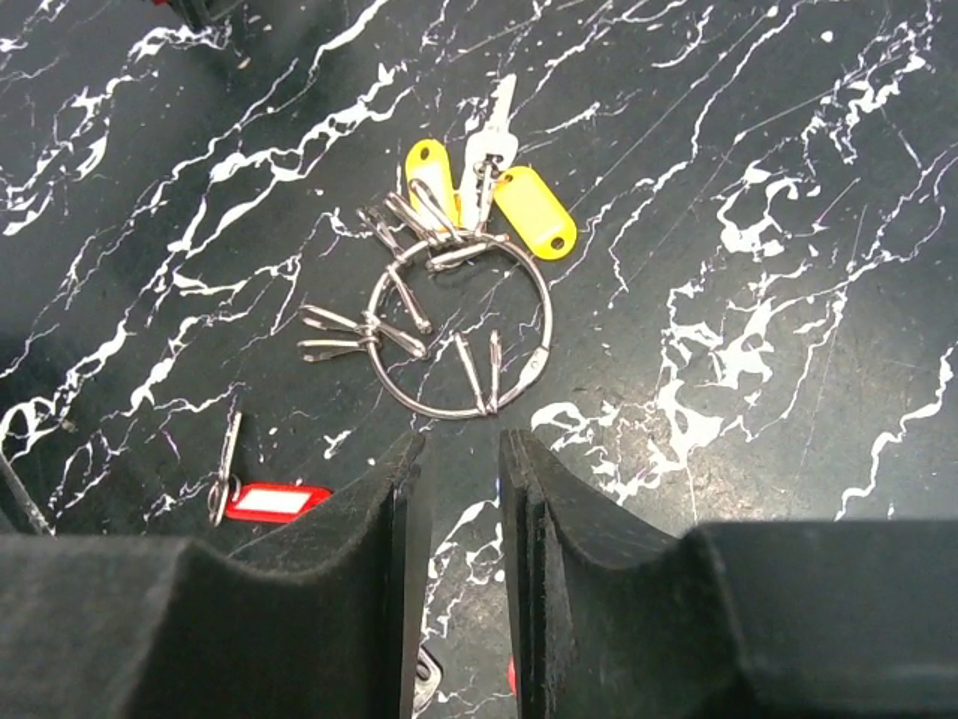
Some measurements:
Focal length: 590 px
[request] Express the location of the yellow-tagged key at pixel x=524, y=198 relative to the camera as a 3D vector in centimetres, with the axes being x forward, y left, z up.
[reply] 26.5, -2.0, 7.5
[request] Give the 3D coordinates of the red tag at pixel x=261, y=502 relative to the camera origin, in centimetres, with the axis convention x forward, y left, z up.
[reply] 24.8, 9.3, -5.8
